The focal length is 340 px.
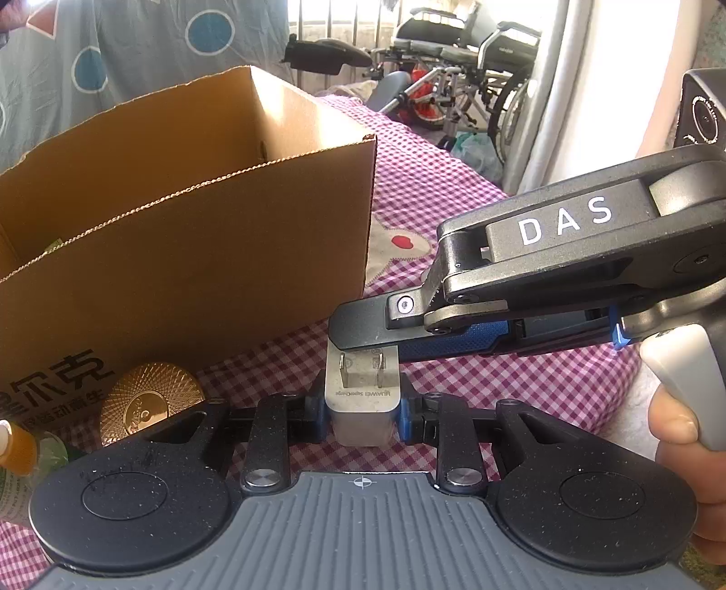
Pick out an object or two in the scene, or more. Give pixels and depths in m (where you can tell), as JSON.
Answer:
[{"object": "small orange bottle", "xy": [16, 449]}, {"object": "gold round lid", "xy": [150, 400], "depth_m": 0.119}, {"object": "open brown cardboard box", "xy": [191, 236], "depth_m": 0.116}, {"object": "white Huawei charger", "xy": [363, 400], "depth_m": 0.113}]

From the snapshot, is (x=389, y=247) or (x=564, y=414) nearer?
(x=564, y=414)

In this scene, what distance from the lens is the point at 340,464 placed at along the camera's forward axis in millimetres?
147

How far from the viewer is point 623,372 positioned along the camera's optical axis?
0.592 ft

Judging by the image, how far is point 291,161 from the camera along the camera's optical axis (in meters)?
0.117

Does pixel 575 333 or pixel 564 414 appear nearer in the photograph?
pixel 575 333

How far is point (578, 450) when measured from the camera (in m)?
0.062

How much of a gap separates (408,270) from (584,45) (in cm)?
100.1

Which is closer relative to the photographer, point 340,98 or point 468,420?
point 468,420

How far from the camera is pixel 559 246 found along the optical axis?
0.061m

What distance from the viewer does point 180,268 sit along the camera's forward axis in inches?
4.84

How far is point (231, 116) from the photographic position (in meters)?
0.261

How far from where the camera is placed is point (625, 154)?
26.96 inches

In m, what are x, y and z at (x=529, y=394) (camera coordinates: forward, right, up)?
(0.174, 0.094, -0.054)

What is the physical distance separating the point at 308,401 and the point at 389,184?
0.253 m

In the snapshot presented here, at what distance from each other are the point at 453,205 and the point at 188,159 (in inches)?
9.76

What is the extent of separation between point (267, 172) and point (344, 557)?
118mm

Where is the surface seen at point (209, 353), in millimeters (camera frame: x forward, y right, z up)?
(169, -83, -29)
